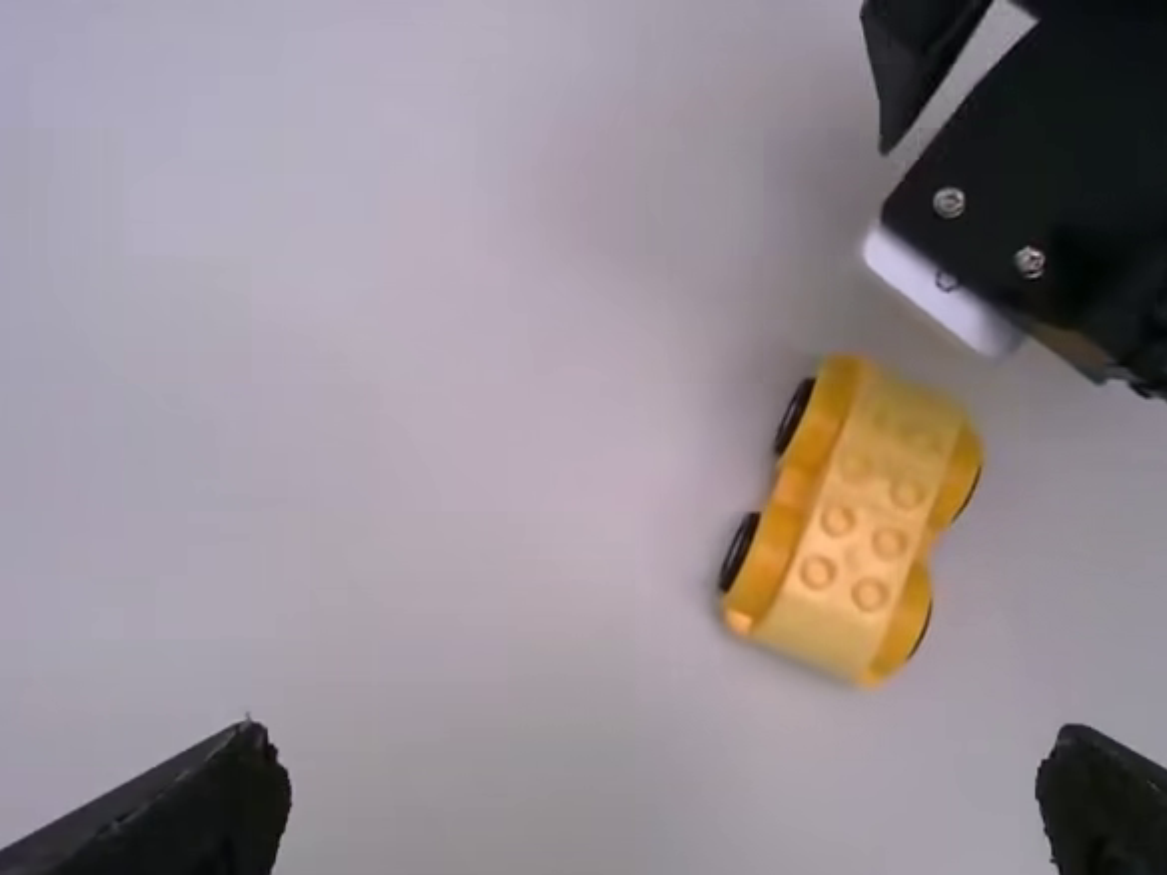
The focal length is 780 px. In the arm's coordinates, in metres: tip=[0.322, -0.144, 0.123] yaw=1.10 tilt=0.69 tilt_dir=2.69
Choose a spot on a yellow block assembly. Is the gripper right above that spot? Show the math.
Yellow block assembly: at (824, 578)
Going straight down, the gripper lands at: (662, 708)
Gap right in the picture ~ 0.046 m
Gap up in the picture ~ 0.038 m
Picture right, in the arm's axes = (cos(yaw), sin(yaw)) = (cos(1.10), sin(1.10)) = (0.454, 0.891)
Picture up, in the arm's axes = (-sin(yaw), cos(yaw)) = (-0.891, 0.454)
Move = gap right * picture right + gap up * picture up = 0.046 * (0.454, 0.891) + 0.038 * (-0.891, 0.454) = (-0.013, 0.058) m
Goal = tip + move = (0.322, -0.144) + (-0.013, 0.058) = (0.309, -0.086) m
Distance to move = sqrt((-0.013)**2 + 0.058**2) = 0.059 m
Lined up (within 0.02 m)? 0.059 >= 0.02, so no
